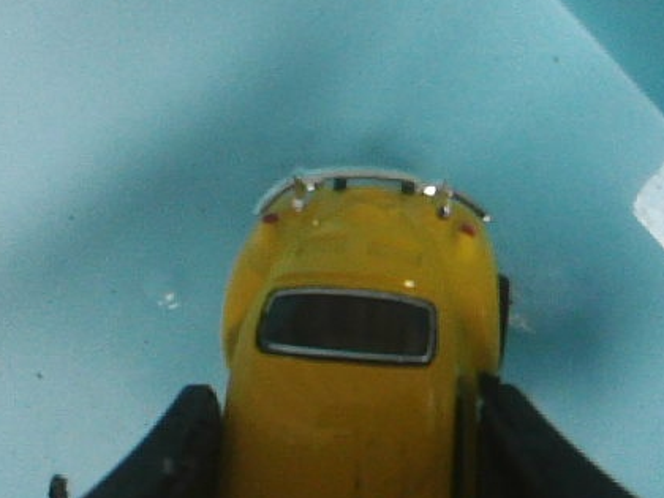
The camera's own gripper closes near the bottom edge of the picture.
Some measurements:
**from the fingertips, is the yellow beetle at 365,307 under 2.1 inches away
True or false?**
true

